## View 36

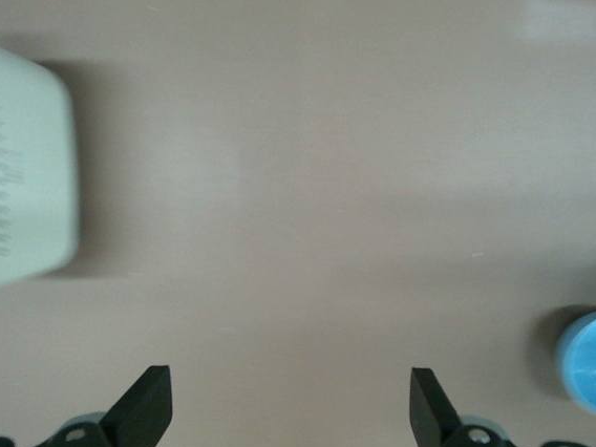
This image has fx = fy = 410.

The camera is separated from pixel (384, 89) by 19.6 in.
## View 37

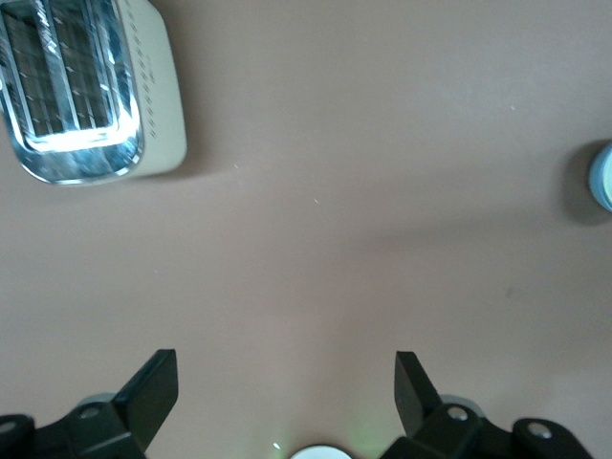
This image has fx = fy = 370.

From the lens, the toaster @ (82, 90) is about 16.5 in away.
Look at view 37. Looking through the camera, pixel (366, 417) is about 27.3 in away.
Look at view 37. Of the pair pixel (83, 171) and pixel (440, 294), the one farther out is pixel (440, 294).
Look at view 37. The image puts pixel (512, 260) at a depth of 24.8 in.
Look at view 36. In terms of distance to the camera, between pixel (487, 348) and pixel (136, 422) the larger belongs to pixel (487, 348).
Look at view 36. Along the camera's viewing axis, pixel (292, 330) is 20.9 in out.
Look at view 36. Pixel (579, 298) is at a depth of 20.3 in.
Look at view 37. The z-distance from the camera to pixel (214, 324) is 25.6 in.
